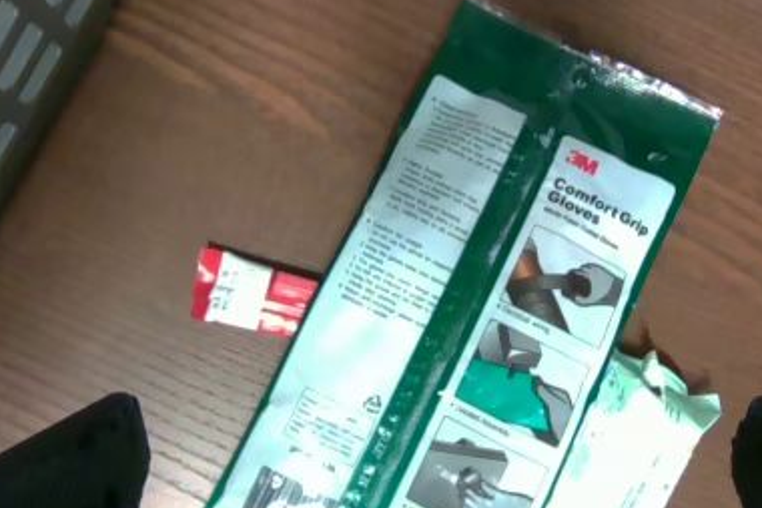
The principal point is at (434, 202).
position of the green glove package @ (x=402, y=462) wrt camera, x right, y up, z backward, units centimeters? (-1.5, -11.3, -28.3)
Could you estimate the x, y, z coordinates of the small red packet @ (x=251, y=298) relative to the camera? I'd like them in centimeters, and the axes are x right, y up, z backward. (-8.6, -4.5, -30.3)
